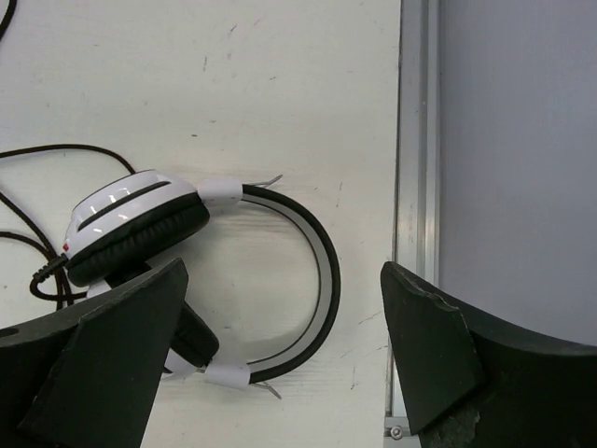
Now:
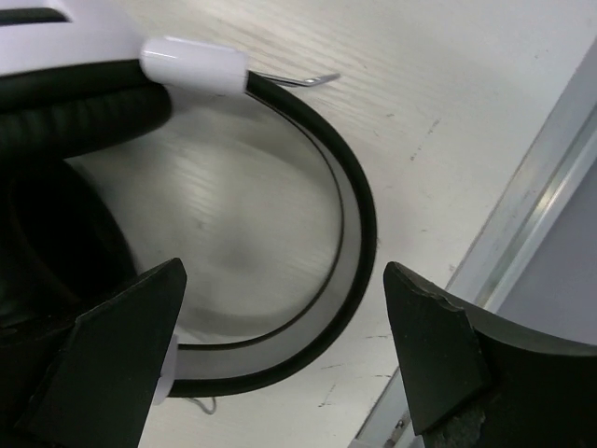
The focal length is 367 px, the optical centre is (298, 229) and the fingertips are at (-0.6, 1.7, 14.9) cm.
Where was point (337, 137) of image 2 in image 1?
[295, 203]
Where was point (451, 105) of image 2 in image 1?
[344, 173]
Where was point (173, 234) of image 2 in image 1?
[220, 296]
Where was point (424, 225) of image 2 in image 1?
[360, 239]
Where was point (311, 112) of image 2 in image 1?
[278, 194]
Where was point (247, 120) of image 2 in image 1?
[243, 216]
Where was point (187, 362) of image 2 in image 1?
[255, 367]
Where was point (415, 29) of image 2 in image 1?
[310, 145]
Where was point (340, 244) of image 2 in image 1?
[318, 267]
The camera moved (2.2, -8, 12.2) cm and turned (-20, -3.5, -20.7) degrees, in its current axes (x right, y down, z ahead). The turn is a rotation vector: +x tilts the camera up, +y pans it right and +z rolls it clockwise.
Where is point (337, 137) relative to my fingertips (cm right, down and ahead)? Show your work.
Same point in image 1: (295, 203)
Lens distortion: small
Corrected for the turn = (295, 203) rotated by (20, 3.5, 20.7) degrees = (353, 73)
Parallax in y = 73 - 137 = -64 px
Pixels from centre = 73 - 229 = -156 px
Depth = (focal length · move down - pixels from centre · move ahead) / parallax = (367 · (-8) - (-156) · 12.2) / (-64) = (-2936 - (-1903.2)) / (-64) = -1032.8 / (-64) = 16.1 cm
Right of the camera = (x - centre x) · depth / focal length = (337 - 298) · 16.1 / 367 = 1.7 cm
Down from the camera = (y - centre y) · depth / focal length = (137 - 229) · 16.1 / 367 = -4.0 cm
Offset = (right, down, depth) - fingertips = (1.7, -4.0, 16.1) - (-0.6, 1.7, 14.9) = (2.3, -5.7, 1.2) cm
If I closed now, would that point be between the fingertips? no
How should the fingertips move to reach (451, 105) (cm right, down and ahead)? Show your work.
Same point in image 1: (344, 173)
Lens distortion: small
Corrected for the turn = (344, 173) rotated by (20, 3.5, 20.7) degrees = (417, 58)
Parallax in y = 58 - 105 = -47 px
Pixels from centre = 58 - 229 = -171 px
Depth = (focal length · move down - pixels from centre · move ahead) / parallax = (367 · (-8) - (-171) · 12.2) / (-47) = (-2936 - (-2086.2)) / (-47) = -849.8 / (-47) = 18.1 cm
Right of the camera = (x - centre x) · depth / focal length = (451 - 298) · 18.1 / 367 = 7.5 cm
Down from the camera = (y - centre y) · depth / focal length = (105 - 229) · 18.1 / 367 = -6.1 cm
Offset = (right, down, depth) - fingertips = (7.5, -6.1, 18.1) - (-0.6, 1.7, 14.9) = (8.1, -7.8, 3.2) cm
If I closed now, would that point be between the fingertips? no
